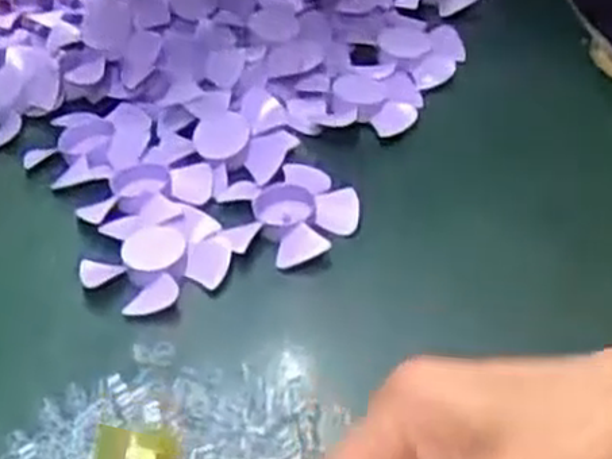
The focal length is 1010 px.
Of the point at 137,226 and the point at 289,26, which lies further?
the point at 289,26

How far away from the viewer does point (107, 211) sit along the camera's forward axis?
51.2 centimetres

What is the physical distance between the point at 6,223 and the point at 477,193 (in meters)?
0.245

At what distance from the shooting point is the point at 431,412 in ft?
0.930

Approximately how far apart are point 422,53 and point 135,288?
0.235 metres

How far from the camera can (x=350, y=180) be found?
0.526 meters

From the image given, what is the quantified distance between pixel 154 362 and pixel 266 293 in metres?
0.064

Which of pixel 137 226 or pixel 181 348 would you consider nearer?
pixel 181 348

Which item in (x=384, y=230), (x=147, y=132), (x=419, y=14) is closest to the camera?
(x=384, y=230)

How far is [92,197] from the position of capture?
0.527 metres

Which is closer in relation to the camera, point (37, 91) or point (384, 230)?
point (384, 230)

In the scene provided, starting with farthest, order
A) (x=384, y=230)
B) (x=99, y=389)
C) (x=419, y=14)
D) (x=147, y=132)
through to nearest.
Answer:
1. (x=419, y=14)
2. (x=147, y=132)
3. (x=384, y=230)
4. (x=99, y=389)

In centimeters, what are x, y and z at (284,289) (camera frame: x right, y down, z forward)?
(-1.0, 2.8, 47.9)

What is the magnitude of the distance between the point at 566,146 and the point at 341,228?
137 millimetres

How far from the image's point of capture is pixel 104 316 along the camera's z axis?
18.53 inches

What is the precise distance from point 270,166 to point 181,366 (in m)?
0.135

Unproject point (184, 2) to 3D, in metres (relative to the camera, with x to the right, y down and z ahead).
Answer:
(-0.073, -0.137, 0.608)

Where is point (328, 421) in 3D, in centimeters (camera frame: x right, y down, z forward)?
(0.9, 7.9, 41.6)

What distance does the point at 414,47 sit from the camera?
603 millimetres

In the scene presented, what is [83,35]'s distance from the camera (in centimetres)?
59.3

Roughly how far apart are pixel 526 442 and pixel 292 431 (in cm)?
15.7

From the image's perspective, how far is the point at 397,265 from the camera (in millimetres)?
490

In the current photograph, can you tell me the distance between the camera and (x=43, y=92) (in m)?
0.597
